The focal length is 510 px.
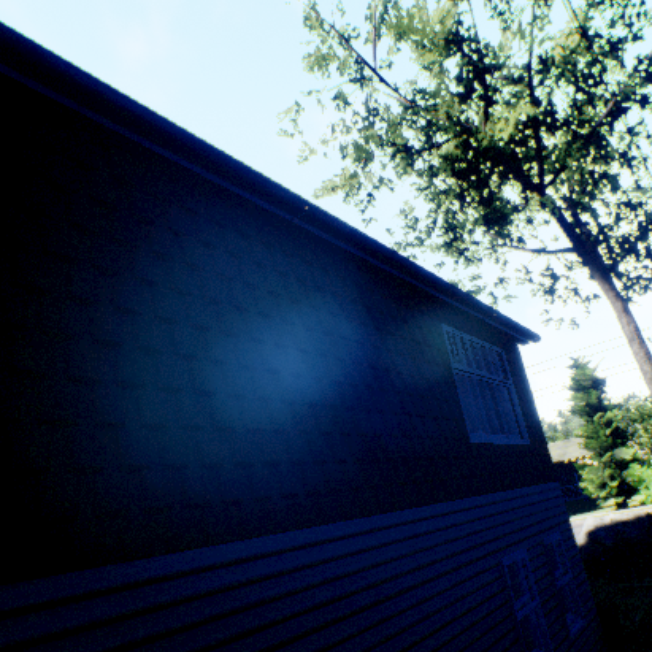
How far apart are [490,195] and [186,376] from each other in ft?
62.3

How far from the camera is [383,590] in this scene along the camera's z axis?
195 inches

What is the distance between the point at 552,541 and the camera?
9.30 meters

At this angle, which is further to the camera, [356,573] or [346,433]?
[346,433]

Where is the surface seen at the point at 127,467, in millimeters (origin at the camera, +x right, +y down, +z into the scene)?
(-1316, 958, 3520)

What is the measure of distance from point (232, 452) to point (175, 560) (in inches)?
36.8

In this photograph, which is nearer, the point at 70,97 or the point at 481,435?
the point at 70,97

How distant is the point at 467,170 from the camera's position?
19.7 m

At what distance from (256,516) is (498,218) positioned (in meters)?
23.9

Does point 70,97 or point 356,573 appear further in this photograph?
point 356,573

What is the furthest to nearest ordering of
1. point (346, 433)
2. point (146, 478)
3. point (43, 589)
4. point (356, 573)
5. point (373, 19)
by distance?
point (373, 19)
point (346, 433)
point (356, 573)
point (146, 478)
point (43, 589)

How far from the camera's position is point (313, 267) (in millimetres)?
6137

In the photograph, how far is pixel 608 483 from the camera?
31.4 metres

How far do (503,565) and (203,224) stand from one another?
6.14 metres

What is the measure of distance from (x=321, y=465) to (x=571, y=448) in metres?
51.6

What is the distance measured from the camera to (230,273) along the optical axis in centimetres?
500

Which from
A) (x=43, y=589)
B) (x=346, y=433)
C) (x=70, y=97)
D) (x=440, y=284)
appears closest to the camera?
(x=43, y=589)

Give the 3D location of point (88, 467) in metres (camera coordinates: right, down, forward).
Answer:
(-1.48, 0.90, 3.33)

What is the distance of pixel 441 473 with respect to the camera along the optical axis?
6.71 m

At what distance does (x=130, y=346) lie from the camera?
3893mm

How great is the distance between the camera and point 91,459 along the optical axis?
3.37 meters

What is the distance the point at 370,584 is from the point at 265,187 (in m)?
4.07

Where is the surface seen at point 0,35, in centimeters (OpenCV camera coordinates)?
(-205, -184, 357)
